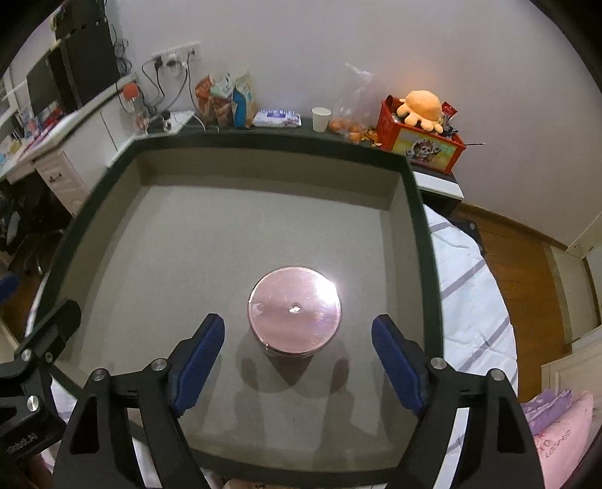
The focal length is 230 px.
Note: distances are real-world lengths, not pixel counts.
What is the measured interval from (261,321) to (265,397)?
0.222 feet

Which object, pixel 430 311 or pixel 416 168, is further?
pixel 416 168

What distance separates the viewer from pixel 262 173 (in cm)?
21.3

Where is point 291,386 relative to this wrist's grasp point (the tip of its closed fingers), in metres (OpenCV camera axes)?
(-0.005, 0.049, 0.009)

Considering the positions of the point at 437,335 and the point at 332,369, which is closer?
the point at 437,335

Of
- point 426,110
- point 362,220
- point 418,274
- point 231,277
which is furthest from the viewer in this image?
point 426,110

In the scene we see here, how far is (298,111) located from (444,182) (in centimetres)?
67.5

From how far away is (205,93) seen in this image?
0.705 m

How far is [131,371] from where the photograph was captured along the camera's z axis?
129mm

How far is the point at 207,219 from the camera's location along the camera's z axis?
0.199 meters

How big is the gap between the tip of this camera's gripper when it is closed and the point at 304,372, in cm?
4.3

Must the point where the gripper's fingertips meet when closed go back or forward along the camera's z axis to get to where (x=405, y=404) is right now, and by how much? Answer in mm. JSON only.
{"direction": "back", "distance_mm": 62}

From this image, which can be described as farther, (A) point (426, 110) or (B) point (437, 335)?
(A) point (426, 110)

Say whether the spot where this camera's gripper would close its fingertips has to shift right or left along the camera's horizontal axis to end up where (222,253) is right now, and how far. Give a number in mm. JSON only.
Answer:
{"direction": "left", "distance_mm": 61}

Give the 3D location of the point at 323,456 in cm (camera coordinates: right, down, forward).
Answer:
(1.8, 13.3, 11.2)

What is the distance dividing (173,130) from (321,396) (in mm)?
1040

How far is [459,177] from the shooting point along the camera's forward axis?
1.017 meters

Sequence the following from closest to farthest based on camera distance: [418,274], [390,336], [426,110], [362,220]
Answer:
[390,336] → [418,274] → [362,220] → [426,110]

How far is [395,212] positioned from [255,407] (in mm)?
194

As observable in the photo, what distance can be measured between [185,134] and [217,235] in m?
0.111

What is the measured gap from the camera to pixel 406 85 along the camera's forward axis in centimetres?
66.8

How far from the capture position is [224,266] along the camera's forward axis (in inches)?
7.00

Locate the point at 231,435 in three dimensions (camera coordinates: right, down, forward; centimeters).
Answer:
(-4.3, 11.8, 11.7)

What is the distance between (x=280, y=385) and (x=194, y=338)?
0.078 metres

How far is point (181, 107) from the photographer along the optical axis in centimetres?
83.9

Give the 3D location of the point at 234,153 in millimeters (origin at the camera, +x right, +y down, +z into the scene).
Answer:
(-59, -99, 199)

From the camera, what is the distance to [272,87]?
0.774 m
